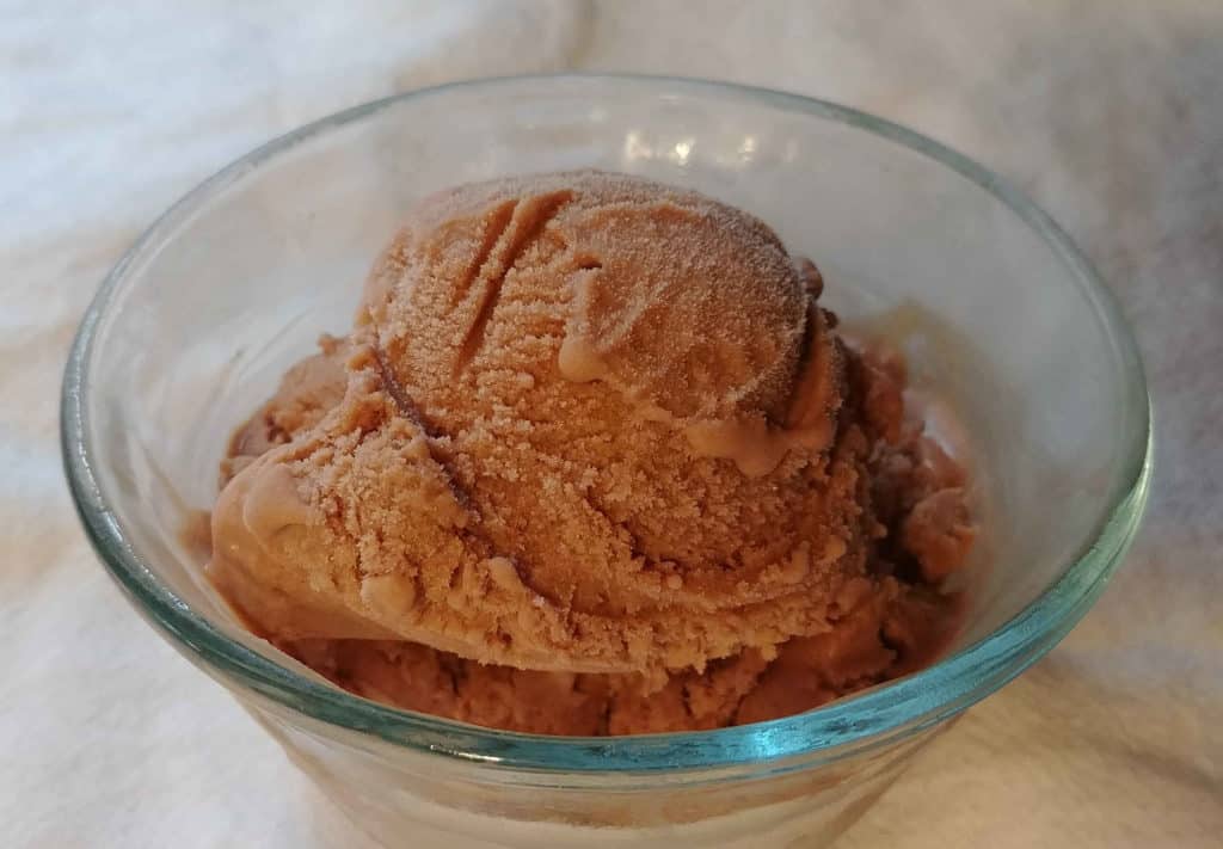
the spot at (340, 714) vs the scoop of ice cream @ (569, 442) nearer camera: the spot at (340, 714)
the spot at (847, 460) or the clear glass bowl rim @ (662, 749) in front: the clear glass bowl rim @ (662, 749)
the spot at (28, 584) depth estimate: 21.4 centimetres
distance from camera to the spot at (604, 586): 16.9 centimetres
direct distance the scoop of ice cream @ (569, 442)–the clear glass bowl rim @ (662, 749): 3.8 centimetres
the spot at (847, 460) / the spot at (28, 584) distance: 10.4 centimetres
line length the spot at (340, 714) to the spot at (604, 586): 3.3 centimetres
